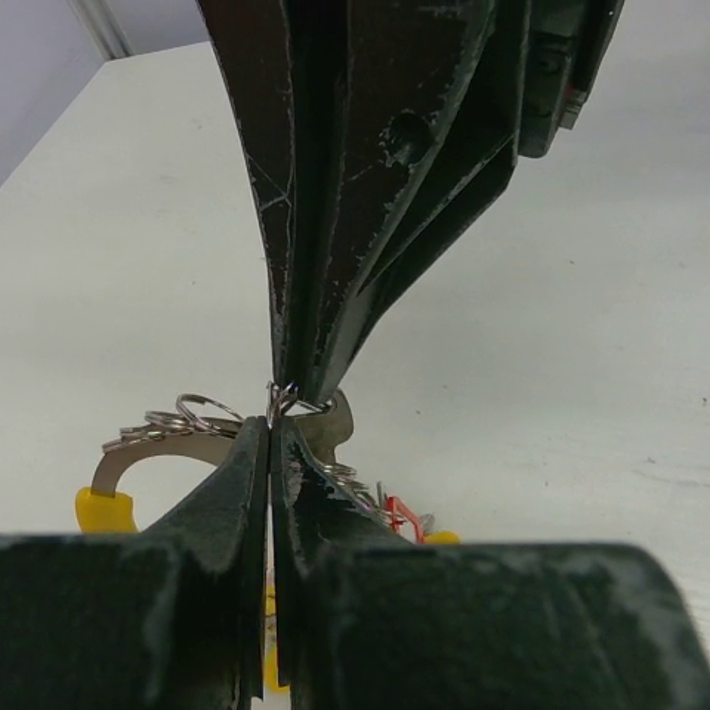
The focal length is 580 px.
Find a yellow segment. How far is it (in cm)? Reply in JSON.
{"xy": [101, 514], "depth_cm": 16.6}
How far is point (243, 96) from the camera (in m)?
0.103
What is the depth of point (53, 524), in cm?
34.5
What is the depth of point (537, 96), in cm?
11.5
